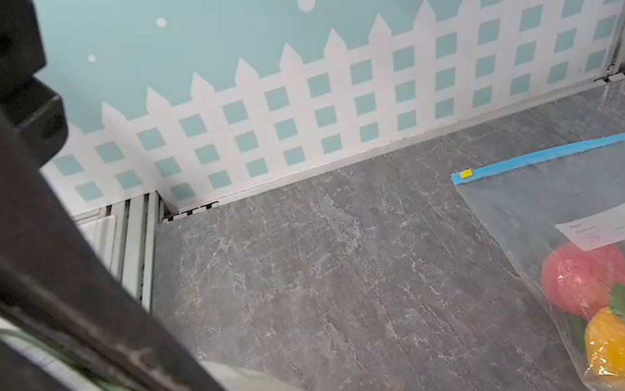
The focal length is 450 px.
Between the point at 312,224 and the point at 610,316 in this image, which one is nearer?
the point at 610,316

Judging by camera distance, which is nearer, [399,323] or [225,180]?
[399,323]

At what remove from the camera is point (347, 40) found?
58.9 cm

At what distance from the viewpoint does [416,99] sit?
66.9 cm

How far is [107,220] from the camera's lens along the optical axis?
0.658m

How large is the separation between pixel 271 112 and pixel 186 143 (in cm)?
12.6

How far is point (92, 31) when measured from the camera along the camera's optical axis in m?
0.520

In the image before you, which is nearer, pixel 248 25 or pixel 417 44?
pixel 248 25

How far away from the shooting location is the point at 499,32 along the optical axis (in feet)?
2.051

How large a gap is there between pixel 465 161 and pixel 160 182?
0.435 metres

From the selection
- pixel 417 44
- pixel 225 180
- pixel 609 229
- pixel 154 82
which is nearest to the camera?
pixel 609 229

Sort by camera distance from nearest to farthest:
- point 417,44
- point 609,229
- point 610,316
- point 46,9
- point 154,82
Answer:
1. point 610,316
2. point 609,229
3. point 46,9
4. point 154,82
5. point 417,44

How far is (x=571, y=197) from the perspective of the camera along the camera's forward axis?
51.4 centimetres

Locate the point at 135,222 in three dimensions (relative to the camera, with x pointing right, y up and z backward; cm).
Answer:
(-25.2, -3.8, -64.4)

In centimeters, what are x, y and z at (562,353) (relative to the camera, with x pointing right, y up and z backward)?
(23.8, -14.0, -40.9)

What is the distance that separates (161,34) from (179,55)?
3.0 centimetres

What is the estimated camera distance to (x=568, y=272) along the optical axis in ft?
1.308

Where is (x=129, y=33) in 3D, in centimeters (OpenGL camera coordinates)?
(-20.7, 16.9, -52.9)

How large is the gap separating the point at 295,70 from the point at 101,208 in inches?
13.72

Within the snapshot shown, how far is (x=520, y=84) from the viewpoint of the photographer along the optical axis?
2.265ft

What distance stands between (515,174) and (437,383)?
27.0 centimetres

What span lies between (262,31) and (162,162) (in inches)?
8.93

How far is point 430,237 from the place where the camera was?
0.525m
